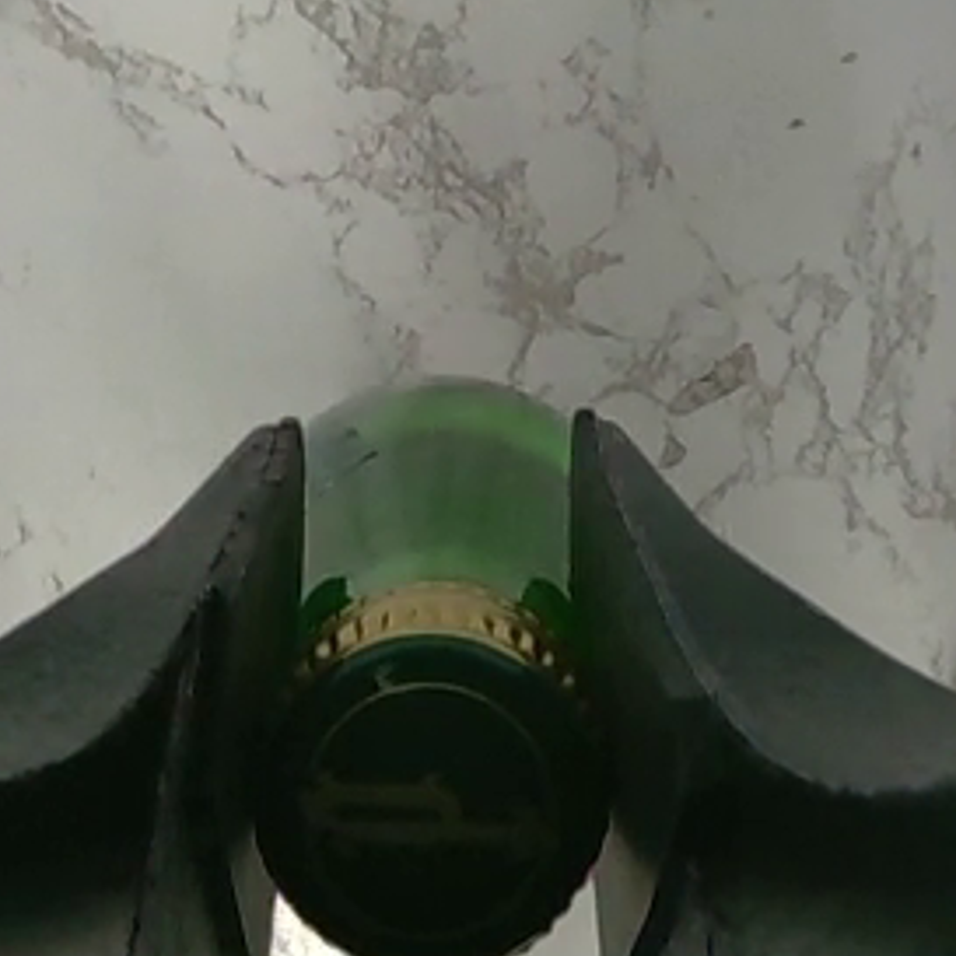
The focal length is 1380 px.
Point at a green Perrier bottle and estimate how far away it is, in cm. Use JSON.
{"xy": [428, 824], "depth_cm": 9.2}
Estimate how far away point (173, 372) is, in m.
0.350
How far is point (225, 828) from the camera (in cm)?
7.9
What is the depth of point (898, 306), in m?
0.357
